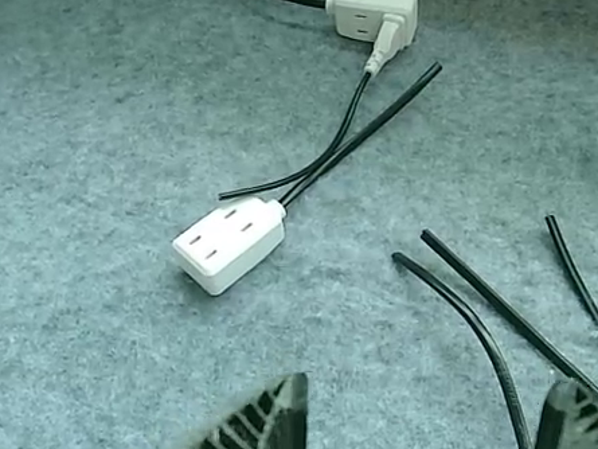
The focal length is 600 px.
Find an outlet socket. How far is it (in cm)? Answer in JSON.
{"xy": [229, 243], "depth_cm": 28.8}
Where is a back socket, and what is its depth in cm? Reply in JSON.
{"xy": [372, 12], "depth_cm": 36.6}
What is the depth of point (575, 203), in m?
0.312
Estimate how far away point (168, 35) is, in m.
0.396
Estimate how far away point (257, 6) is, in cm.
40.5
